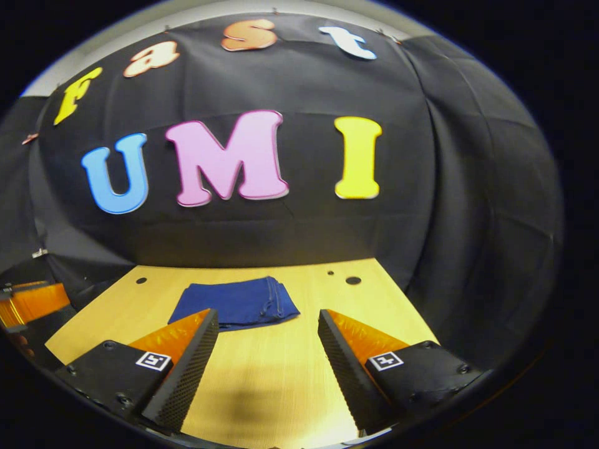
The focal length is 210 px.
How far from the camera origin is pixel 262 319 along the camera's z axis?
45.9 cm

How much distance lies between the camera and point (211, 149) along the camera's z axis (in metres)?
0.534

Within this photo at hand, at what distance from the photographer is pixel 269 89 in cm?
49.0

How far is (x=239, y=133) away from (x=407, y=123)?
60.6 centimetres

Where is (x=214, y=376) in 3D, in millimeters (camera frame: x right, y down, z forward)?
(-162, 373, 278)

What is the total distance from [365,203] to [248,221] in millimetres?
408

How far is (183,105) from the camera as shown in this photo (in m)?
0.458

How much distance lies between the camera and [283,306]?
51.3 centimetres

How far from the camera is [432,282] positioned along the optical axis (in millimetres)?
655

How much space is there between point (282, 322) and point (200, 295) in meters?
0.293

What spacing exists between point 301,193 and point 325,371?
563 mm

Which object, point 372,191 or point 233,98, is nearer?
point 233,98

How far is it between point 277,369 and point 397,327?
1.037 ft

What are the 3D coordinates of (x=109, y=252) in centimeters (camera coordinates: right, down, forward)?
(-91.6, 15.5, 63.7)

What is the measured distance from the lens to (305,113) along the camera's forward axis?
53.9cm

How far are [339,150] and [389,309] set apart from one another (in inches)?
22.08

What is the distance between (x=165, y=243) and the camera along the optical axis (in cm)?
66.3

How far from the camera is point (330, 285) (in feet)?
2.075

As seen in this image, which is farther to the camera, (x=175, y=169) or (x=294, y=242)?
(x=294, y=242)

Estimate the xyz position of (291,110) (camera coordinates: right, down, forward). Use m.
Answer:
(-0.010, -0.400, 0.529)
